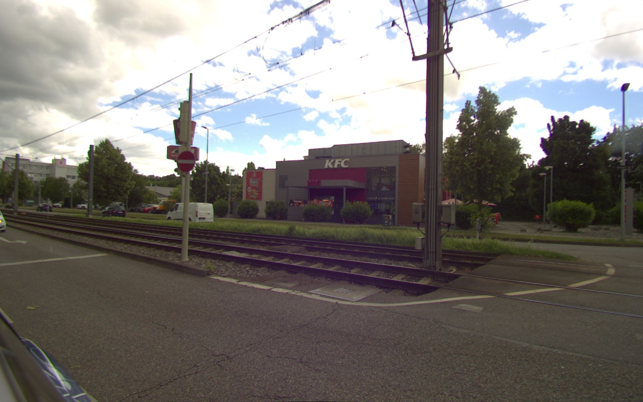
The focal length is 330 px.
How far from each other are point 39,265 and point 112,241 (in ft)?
17.3

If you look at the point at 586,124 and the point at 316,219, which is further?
the point at 586,124

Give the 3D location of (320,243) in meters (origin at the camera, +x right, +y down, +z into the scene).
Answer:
(0.19, 1.76, 13.84)

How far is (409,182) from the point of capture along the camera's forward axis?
121 ft

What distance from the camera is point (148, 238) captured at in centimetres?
1509

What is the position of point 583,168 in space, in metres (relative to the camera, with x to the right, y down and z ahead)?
(33.56, -3.87, 41.99)

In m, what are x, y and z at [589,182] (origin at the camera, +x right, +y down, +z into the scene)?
(33.22, -2.02, 40.62)

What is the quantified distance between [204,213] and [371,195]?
780 inches

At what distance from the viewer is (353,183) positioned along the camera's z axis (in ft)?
119

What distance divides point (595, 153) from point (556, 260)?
41.1 metres

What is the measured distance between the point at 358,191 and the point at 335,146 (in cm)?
731

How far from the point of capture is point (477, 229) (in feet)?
38.9

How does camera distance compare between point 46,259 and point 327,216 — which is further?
point 327,216

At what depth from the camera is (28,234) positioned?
17126mm

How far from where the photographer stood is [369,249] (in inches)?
421

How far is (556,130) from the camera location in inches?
1669

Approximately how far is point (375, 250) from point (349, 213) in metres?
19.7

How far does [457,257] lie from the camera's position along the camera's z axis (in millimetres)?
10447

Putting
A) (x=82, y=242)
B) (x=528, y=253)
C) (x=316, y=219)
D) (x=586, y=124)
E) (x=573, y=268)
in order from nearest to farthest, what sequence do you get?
(x=573, y=268) → (x=528, y=253) → (x=82, y=242) → (x=316, y=219) → (x=586, y=124)

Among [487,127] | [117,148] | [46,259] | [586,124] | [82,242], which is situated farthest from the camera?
[117,148]

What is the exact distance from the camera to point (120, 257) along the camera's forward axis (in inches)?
356

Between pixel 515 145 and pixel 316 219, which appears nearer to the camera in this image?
pixel 515 145

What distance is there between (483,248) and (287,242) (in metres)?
6.61
